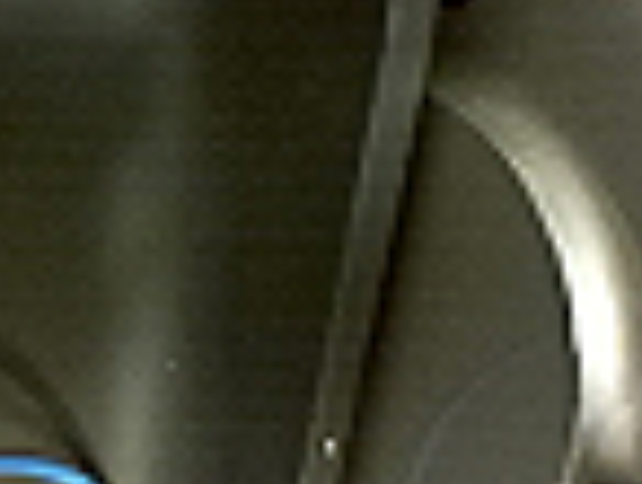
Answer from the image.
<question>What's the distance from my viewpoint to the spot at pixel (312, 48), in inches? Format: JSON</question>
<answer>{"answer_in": 5.7}</answer>
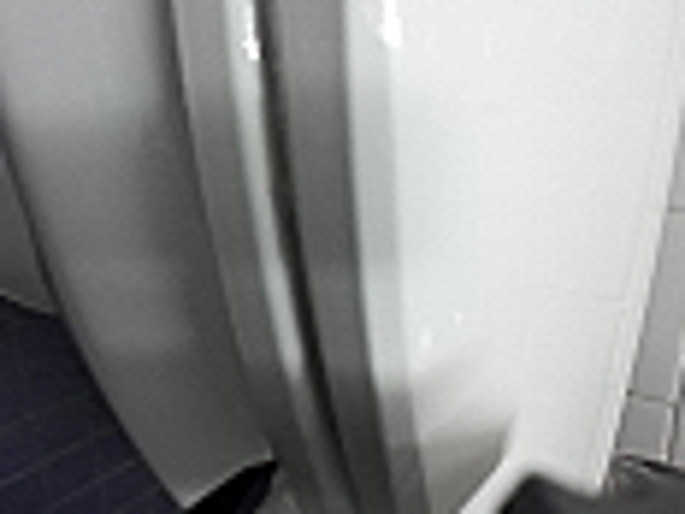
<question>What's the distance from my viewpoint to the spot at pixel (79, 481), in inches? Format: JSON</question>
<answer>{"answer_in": 21.6}</answer>
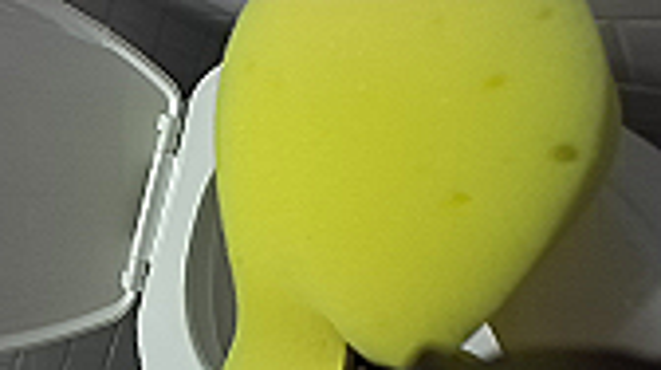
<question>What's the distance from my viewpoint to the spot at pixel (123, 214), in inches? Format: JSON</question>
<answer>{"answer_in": 15.5}</answer>
